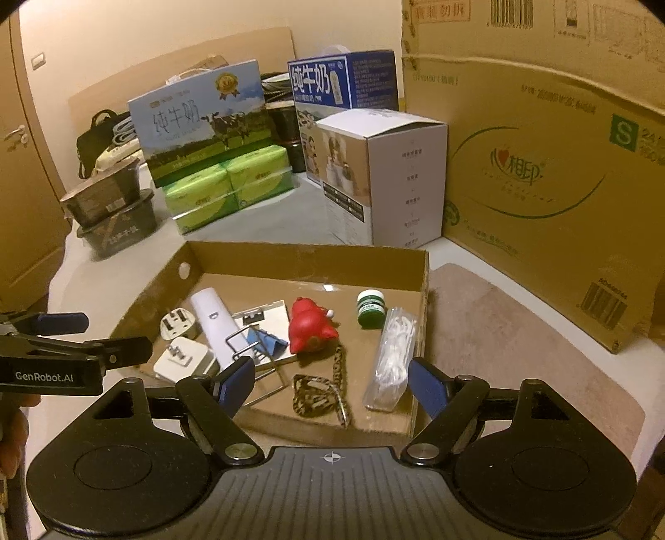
Input: If I drew a straight line from the white adapter located at (182, 359) to the white remote located at (214, 326), how long would it be? Report lengths in m.
Output: 0.057 metres
Input: What's the range from the camera to the red toy located at (312, 327)? Report lengths in m.
Output: 0.305 metres
Input: Camera distance of the floss pick box located at (393, 353)? Report lengths in m.
Output: 0.251 metres
Input: Going by depth from the camera, is the white remote located at (214, 326) the nearer one relative to the spot at (296, 267)? Reply YES or NO.
Output: YES
